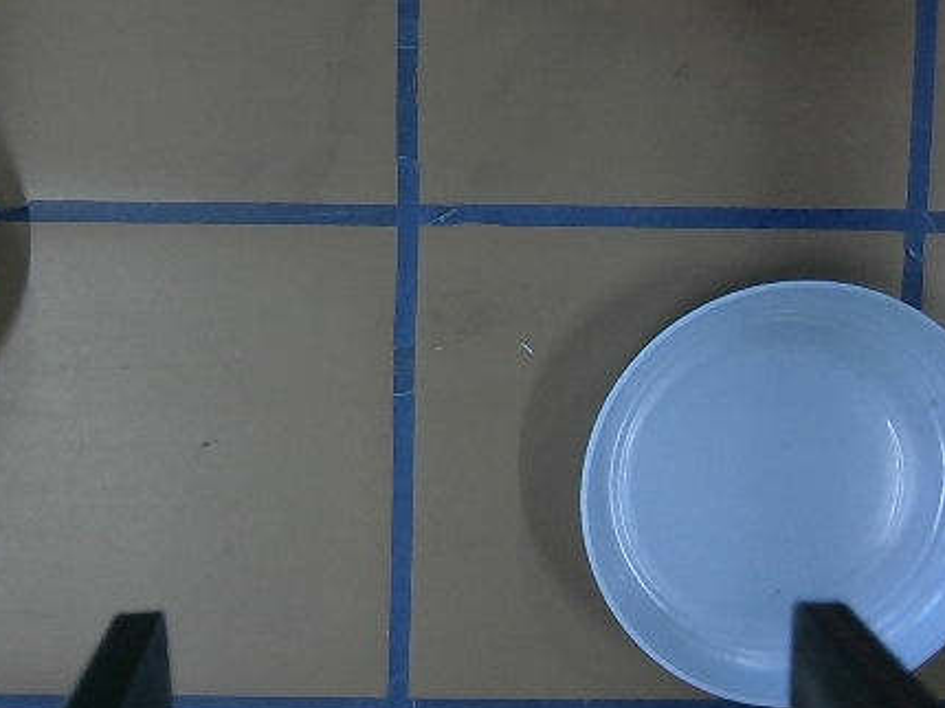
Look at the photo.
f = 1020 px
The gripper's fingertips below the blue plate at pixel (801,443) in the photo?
yes
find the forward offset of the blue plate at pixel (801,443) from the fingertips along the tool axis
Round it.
13 inches
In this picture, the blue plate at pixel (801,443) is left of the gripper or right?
right
